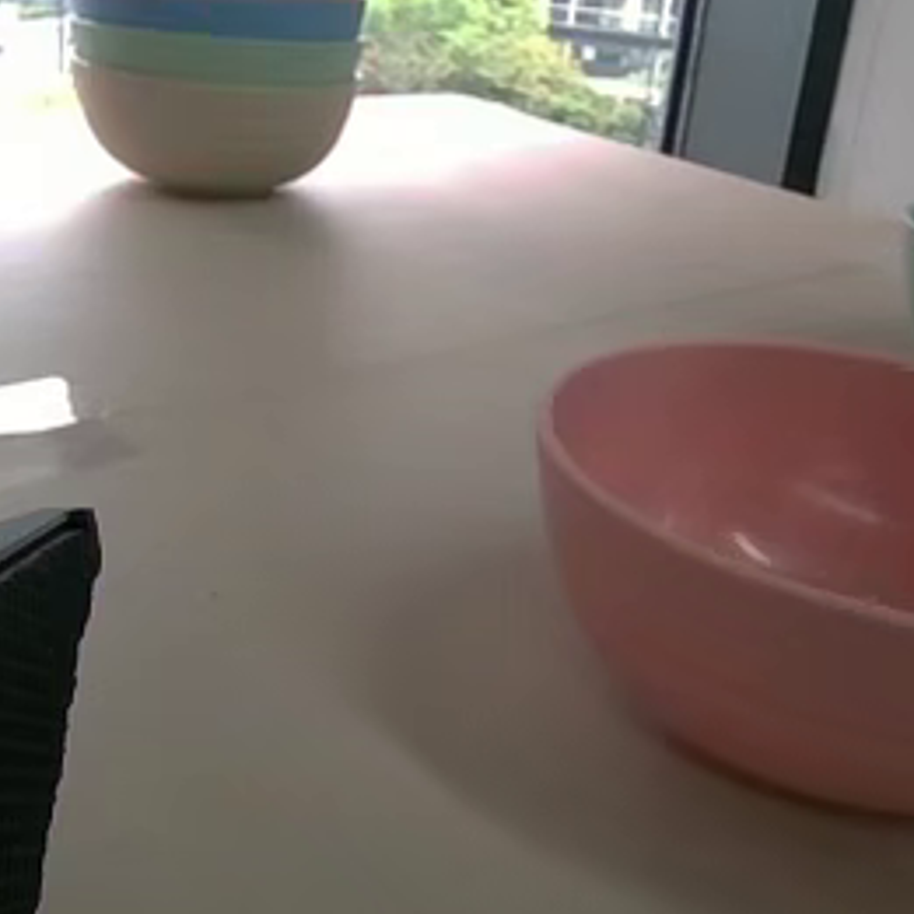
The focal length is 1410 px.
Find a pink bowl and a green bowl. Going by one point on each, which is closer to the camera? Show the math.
Pink bowl: pixel (786, 520), depth: about 30.7 cm
Green bowl: pixel (148, 54), depth: about 55.2 cm
Depths: 30.7 < 55.2
Closer: pink bowl
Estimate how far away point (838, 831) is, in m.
0.235
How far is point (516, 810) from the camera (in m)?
0.232
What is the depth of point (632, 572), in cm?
21.4
